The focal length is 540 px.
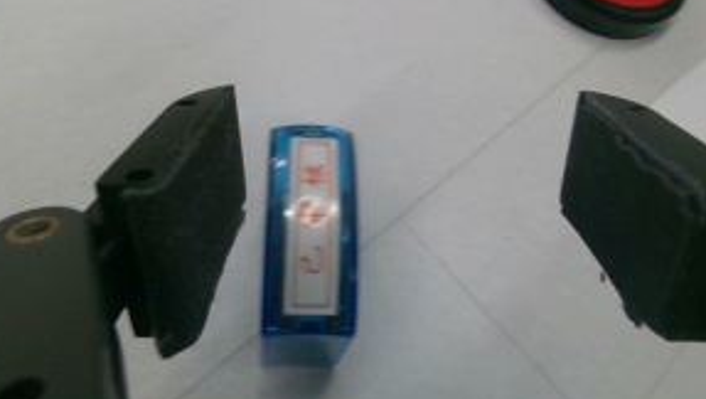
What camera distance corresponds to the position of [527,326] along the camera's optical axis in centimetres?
16.6

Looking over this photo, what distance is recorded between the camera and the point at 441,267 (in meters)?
0.170

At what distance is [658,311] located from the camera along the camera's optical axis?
0.275ft

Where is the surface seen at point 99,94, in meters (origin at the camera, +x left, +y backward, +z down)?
(0.083, -0.176, -0.034)

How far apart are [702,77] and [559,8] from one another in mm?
67

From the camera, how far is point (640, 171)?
0.086m

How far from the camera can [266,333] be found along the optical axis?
0.108 meters

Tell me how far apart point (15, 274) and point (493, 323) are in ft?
0.435

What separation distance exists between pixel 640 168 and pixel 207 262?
0.075 metres

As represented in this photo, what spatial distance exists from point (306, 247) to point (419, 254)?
7.0 centimetres

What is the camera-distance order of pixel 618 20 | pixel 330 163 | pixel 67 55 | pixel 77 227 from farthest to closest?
pixel 618 20, pixel 67 55, pixel 330 163, pixel 77 227

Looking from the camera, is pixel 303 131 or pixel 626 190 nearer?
pixel 626 190

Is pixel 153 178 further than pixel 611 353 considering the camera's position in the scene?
No

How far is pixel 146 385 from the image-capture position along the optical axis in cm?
14.5

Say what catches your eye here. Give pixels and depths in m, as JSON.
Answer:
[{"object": "small blue stamp", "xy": [308, 245], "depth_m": 0.108}]

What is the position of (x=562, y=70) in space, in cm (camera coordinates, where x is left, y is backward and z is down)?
(-8.3, -20.8, -5.2)

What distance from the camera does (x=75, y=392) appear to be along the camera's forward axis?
0.172 feet

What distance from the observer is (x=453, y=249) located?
17.3 cm
